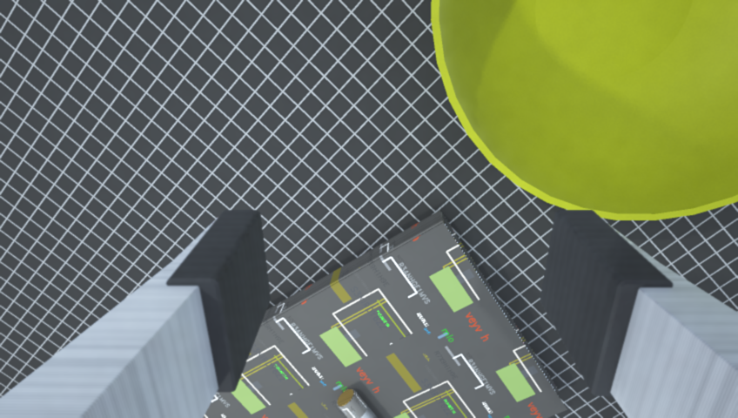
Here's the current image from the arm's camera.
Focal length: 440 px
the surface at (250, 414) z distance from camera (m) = 0.310
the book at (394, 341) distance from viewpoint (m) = 0.279
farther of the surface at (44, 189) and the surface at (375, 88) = surface at (44, 189)
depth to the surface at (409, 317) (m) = 0.272
